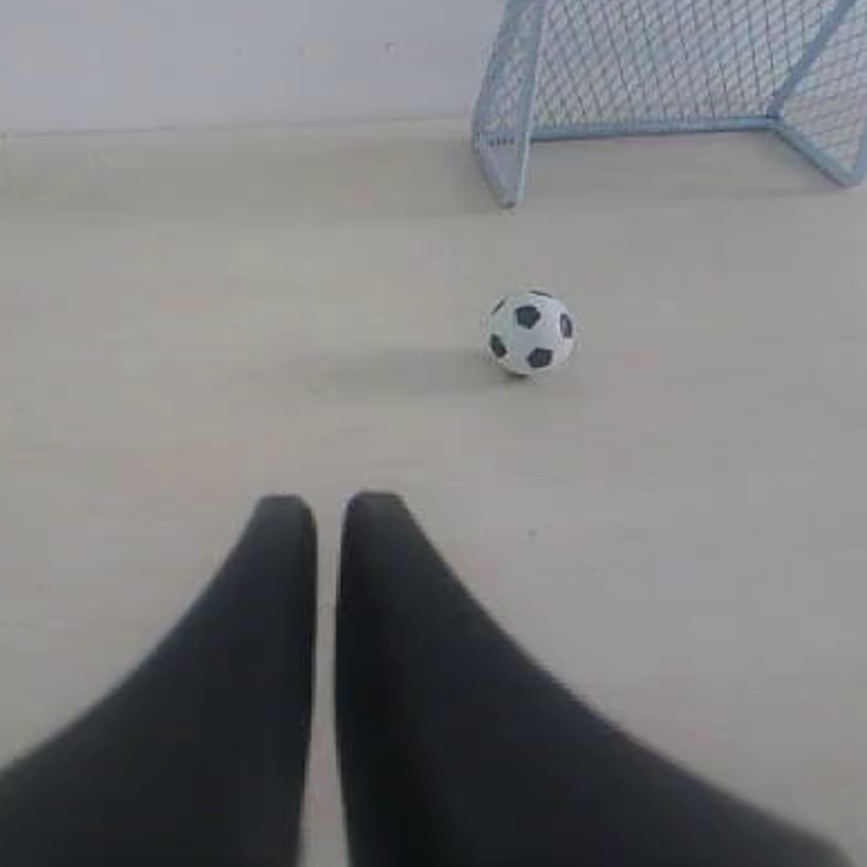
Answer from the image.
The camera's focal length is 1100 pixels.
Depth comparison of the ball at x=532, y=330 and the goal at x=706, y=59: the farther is the goal.
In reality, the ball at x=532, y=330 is 3.5 cm wide.
